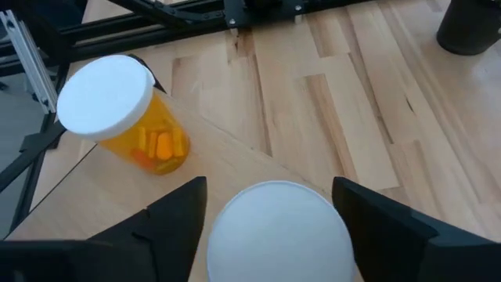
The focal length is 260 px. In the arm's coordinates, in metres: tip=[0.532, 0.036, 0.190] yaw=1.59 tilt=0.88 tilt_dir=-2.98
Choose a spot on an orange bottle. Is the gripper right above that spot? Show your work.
Orange bottle: pixel (124, 110)
Spot straight below the gripper: (287, 244)
Error right in the image: about -0.062 m
Error up in the image: about 0.030 m
Image right, in the arm's axes = (cos(yaw), sin(yaw)) = (cos(1.59), sin(1.59)) = (-0.019, 1.000)
Image up, in the arm's axes = (-sin(yaw), cos(yaw)) = (-1.000, -0.019)
Move = error right * image right + error up * image up = -0.062 * (-0.019, 1.000) + 0.030 * (-1.000, -0.019) = (-0.029, -0.063) m
Target = tip + move = (0.532, 0.036) + (-0.029, -0.063) = (0.503, -0.027) m
Distance to move = sqrt((-0.029)^2 + (-0.063)^2) = 0.069 m
Lined up (within 0.02 m)? 0.069 >= 0.02, so no
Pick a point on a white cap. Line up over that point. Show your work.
White cap: pixel (275, 229)
Spot straight below the gripper: (287, 244)
Error right in the image: about 0.003 m
Error up in the image: about -0.023 m, ignoring height (the point only appears above the landing spot because of the viewpoint)
Image right, in the arm's axes = (cos(yaw), sin(yaw)) = (cos(1.59), sin(1.59)) = (-0.019, 1.000)
Image up, in the arm's axes = (-sin(yaw), cos(yaw)) = (-1.000, -0.019)
Move = error right * image right + error up * image up = 0.003 * (-0.019, 1.000) + (-0.023) * (-1.000, -0.019) = (0.023, 0.003) m
Target = tip + move = (0.532, 0.036) + (0.023, 0.003) = (0.555, 0.039) m
Distance to move = sqrt(0.023^2 + 0.003^2) = 0.023 m
Lined up already (within 0.02 m)? 0.023 >= 0.02, so no
